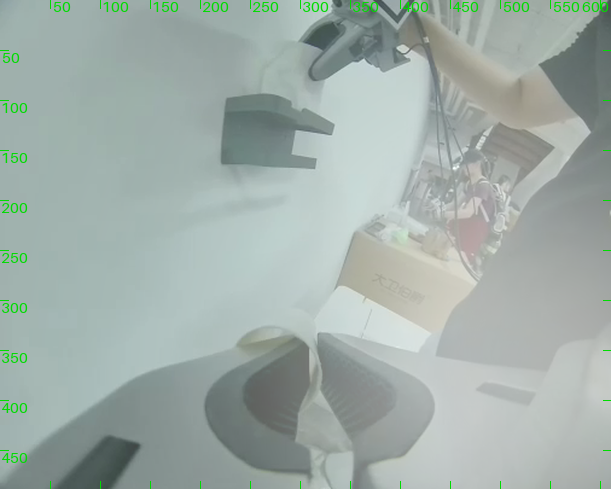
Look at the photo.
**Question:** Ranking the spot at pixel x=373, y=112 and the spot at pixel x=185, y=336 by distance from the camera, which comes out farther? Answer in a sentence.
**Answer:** Of the spot at pixel x=373, y=112 and the spot at pixel x=185, y=336, the camera is farther from the spot at pixel x=373, y=112.

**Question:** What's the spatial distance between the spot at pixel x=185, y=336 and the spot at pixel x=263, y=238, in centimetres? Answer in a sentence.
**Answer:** The spot at pixel x=185, y=336 and the spot at pixel x=263, y=238 are 27.5 centimetres apart.

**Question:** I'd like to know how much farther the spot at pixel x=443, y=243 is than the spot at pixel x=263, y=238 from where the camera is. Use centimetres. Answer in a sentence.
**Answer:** With the spot at pixel x=263, y=238 set to zero depth, the spot at pixel x=443, y=243 sits at 61.1 centimetres.

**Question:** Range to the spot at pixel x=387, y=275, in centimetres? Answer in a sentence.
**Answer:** The camera is separated from the spot at pixel x=387, y=275 by 110.6 centimetres.

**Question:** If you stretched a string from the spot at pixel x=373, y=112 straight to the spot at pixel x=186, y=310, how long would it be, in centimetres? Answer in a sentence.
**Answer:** The spot at pixel x=186, y=310 lies at a distance from the spot at pixel x=373, y=112 of about 92.9 centimetres.

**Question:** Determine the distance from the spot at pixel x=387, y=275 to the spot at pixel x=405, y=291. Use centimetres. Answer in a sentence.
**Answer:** The actual distance between the spot at pixel x=387, y=275 and the spot at pixel x=405, y=291 is close to 16.0 centimetres.

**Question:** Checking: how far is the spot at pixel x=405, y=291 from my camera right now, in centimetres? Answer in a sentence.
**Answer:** Measured from the camera, the spot at pixel x=405, y=291 is 106.9 centimetres away.

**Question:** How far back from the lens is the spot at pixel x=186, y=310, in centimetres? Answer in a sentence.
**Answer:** Looking through the camera, the spot at pixel x=186, y=310 is about 29.9 centimetres away.

